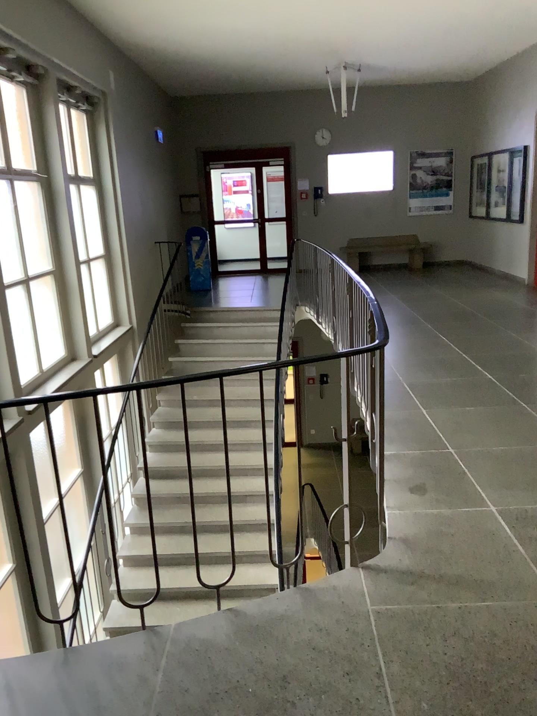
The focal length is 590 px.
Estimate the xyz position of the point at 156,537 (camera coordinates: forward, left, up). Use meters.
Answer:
(2.11, 0.39, -0.66)

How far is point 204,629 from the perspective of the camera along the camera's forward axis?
82.4 inches

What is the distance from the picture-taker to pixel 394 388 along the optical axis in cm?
456

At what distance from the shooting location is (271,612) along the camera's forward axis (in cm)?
218

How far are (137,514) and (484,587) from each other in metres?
1.33

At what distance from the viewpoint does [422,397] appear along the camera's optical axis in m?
4.37

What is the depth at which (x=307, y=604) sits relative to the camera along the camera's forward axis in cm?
221

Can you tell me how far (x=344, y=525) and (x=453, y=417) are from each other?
182cm

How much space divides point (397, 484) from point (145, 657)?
1591 millimetres

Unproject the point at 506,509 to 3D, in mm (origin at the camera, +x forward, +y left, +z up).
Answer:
(2801, -1127, -750)

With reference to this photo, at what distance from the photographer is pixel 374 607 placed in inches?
85.7

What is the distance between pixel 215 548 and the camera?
219 centimetres

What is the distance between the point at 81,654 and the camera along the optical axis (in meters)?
2.01

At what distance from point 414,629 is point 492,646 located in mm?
254

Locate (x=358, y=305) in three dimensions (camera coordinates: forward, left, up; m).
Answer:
(4.01, -0.61, 0.31)

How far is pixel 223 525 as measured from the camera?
7.21 feet
